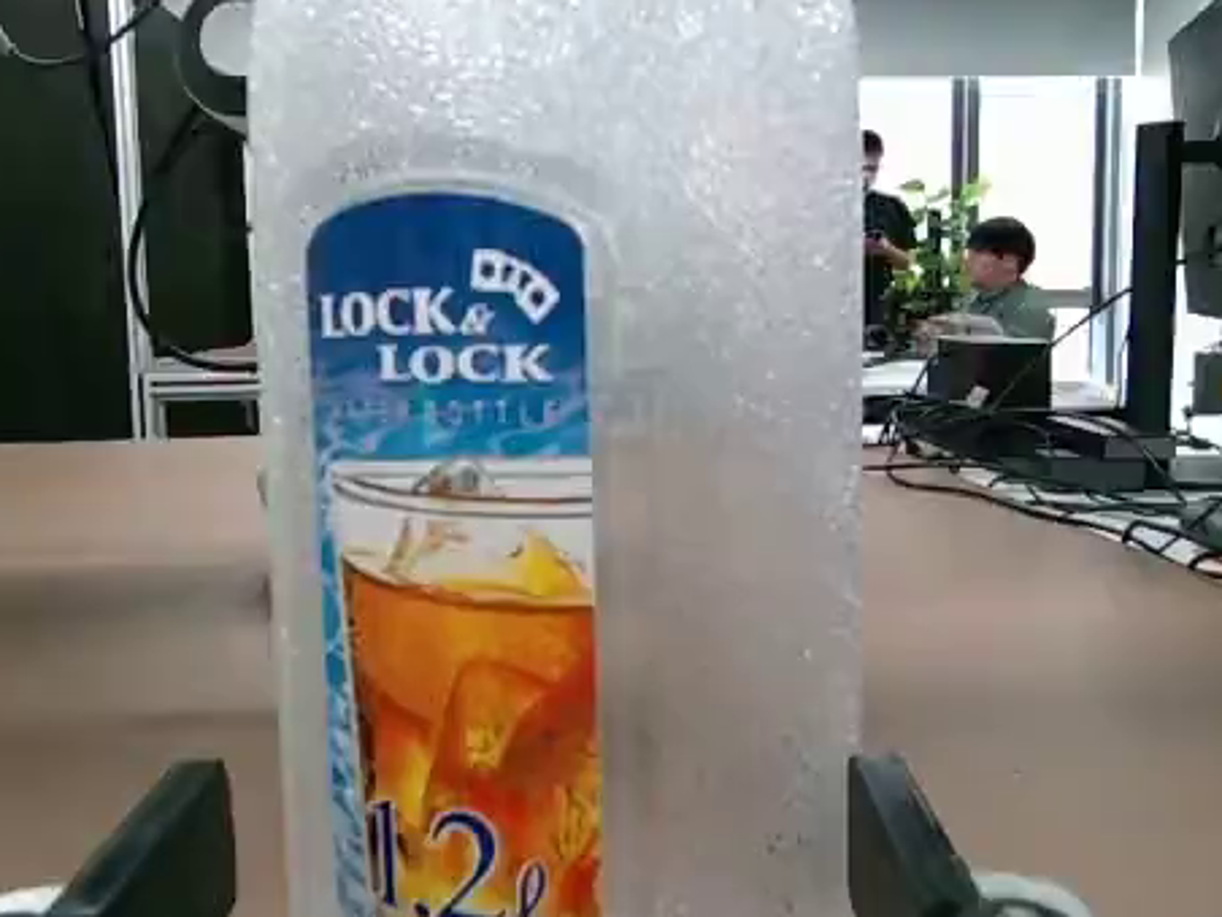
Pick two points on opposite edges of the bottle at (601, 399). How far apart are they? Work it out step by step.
True size ≈ 8.1 cm
Edge pixels: (262, 402), (857, 398)
Size in the image = √((857 - 262)² + (402 - 398)²) = 595 px
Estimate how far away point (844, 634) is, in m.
0.150
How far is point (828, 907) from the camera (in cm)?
14.7
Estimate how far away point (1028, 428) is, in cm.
98.6
